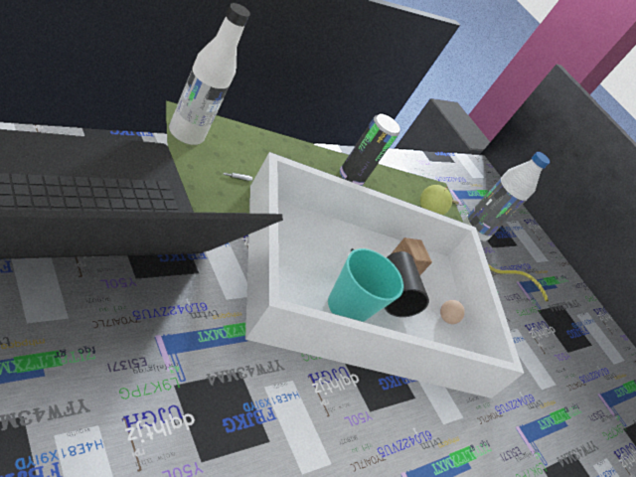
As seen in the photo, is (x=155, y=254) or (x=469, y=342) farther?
(x=469, y=342)

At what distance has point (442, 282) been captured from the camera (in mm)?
1071

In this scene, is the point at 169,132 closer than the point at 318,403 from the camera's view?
No

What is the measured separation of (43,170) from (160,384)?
328 mm

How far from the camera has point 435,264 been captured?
109.6 centimetres

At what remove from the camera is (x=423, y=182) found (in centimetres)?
127.7

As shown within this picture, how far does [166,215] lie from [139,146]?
34.3 cm

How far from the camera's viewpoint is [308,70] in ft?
4.79

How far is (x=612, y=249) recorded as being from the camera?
1.26 metres

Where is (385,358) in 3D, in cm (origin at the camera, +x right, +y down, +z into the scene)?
(9.1, 16.3, 84.4)

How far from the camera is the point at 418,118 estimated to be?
2362mm

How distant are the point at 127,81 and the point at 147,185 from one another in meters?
0.48

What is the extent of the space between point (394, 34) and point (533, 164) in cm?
54.7

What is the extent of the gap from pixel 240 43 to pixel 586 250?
85.4 centimetres

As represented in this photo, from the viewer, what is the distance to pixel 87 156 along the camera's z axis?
862mm

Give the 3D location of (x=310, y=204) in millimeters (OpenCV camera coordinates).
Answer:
(-12, -56, 1022)

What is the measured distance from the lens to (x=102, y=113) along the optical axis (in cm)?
130.0

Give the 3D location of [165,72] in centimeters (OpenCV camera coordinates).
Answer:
(-31.5, -34.3, 128.5)

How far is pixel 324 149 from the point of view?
46.53 inches

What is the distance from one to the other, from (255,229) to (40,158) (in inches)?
12.45
